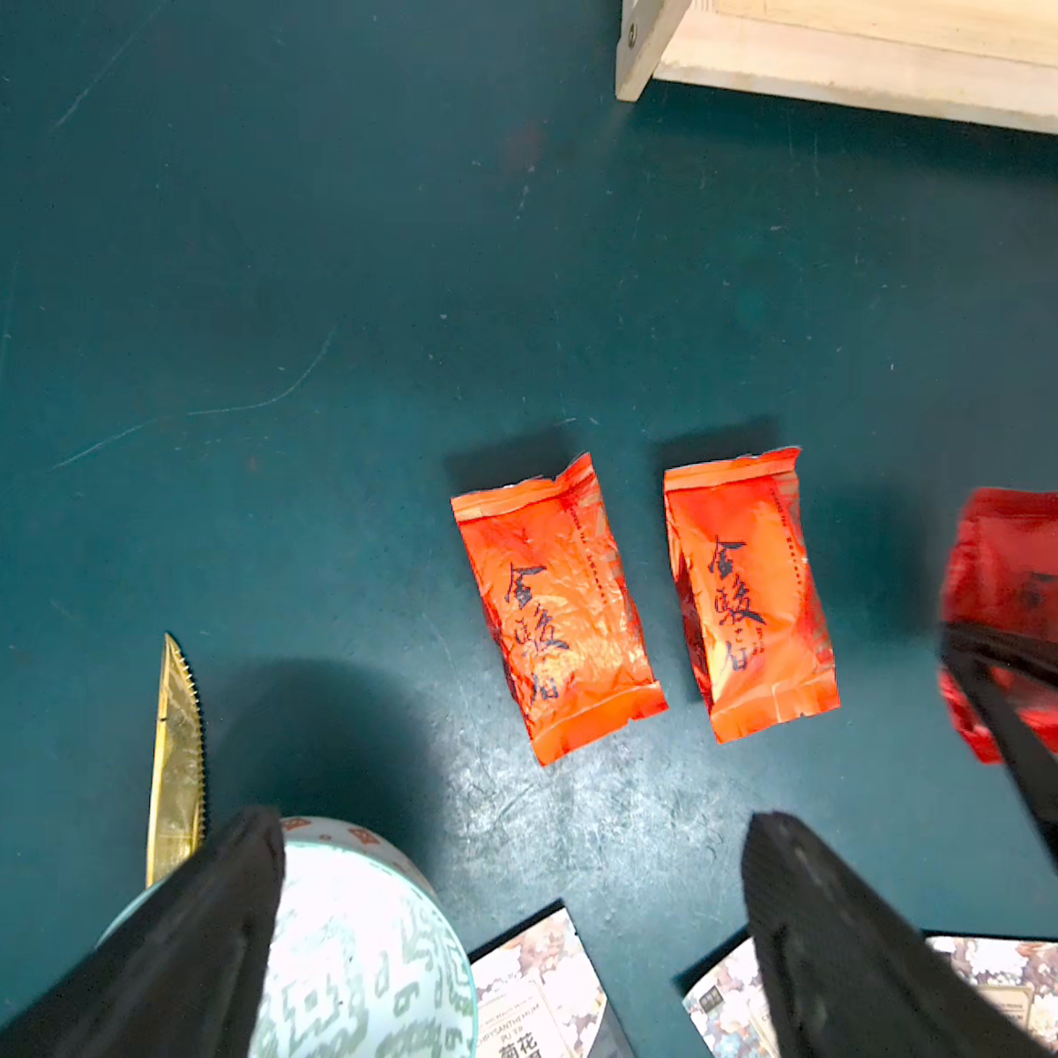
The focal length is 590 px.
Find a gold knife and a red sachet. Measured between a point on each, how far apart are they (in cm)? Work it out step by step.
Gold knife: at (181, 755), depth ≈ 21.9 cm
Red sachet: at (533, 526), depth ≈ 21.1 cm
Gap in the image plane ≈ 15.2 cm
Depth gap = 21.9 − 21.1 = 0.8 cm
Total distance = √(gap in the image plane² + depth gap²) = √(15.2² + 0.8²) = 15.2 cm
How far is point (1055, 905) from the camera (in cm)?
27.6
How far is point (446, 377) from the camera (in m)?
0.228
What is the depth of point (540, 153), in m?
0.228
